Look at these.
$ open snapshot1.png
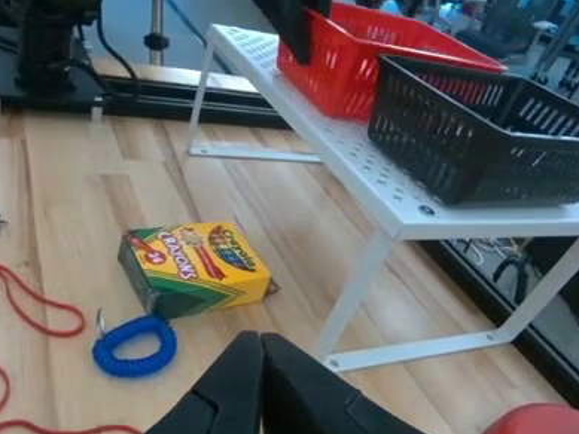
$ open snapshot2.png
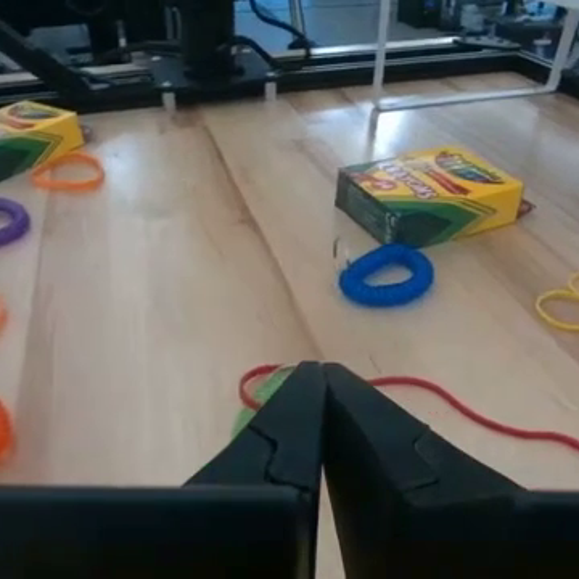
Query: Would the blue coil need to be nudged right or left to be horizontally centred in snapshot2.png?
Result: left
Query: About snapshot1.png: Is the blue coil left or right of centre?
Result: left
